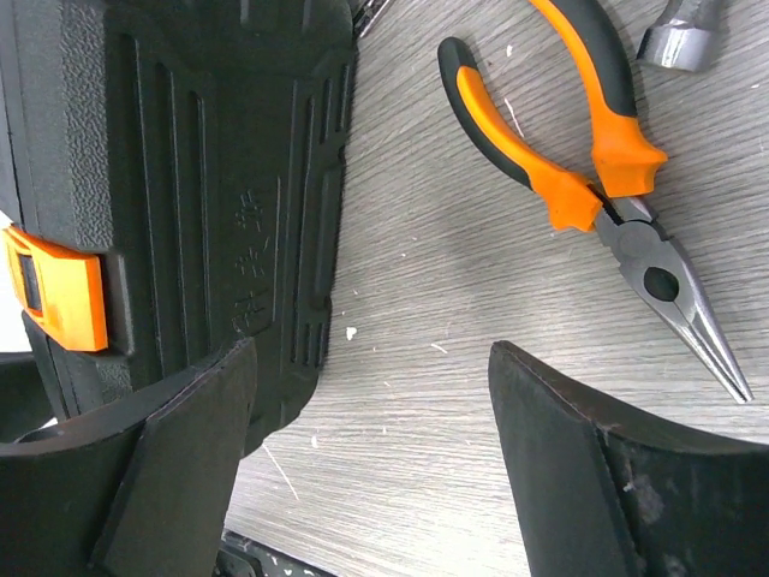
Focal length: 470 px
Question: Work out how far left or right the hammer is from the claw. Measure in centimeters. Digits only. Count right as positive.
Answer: 8.7

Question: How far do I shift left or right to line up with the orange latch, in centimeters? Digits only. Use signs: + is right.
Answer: -10.9

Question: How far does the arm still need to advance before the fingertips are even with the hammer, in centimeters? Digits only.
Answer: 5.6

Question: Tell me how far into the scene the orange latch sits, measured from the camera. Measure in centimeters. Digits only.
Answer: 16.2

